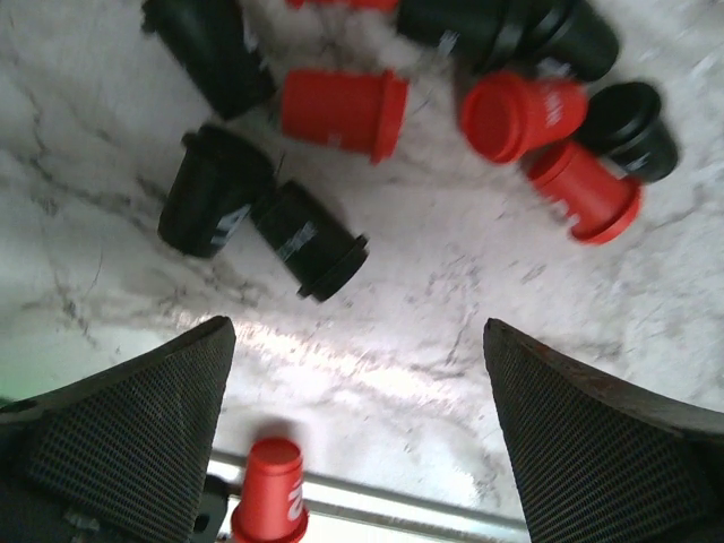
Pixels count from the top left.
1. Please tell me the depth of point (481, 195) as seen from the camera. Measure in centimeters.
20.7cm
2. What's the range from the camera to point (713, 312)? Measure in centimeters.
25.8cm
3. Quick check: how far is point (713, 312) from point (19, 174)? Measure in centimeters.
35.3cm
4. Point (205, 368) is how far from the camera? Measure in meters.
0.122m
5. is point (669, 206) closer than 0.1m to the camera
No
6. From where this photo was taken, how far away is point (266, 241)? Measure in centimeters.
17.2cm
